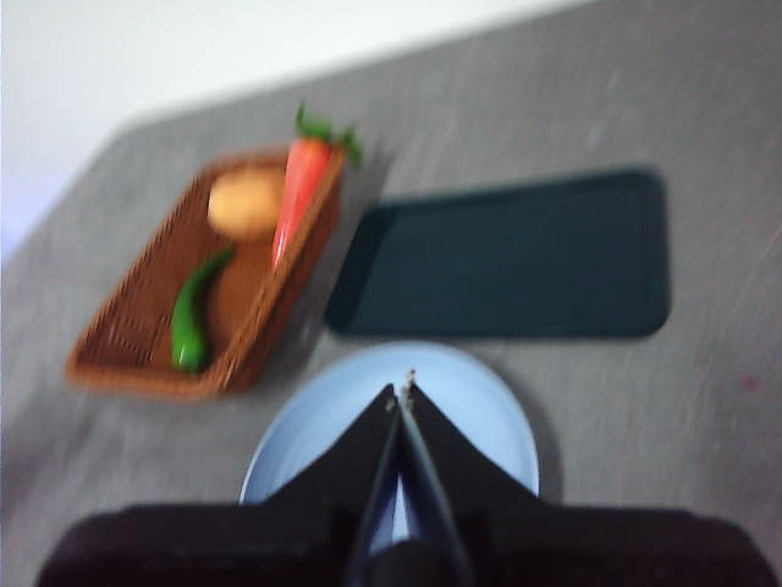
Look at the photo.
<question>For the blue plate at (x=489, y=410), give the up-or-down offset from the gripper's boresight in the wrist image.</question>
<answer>down by 13.1cm</answer>
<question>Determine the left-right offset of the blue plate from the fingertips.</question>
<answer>right by 5.9cm</answer>
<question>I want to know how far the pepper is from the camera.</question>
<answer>about 50.4cm</answer>
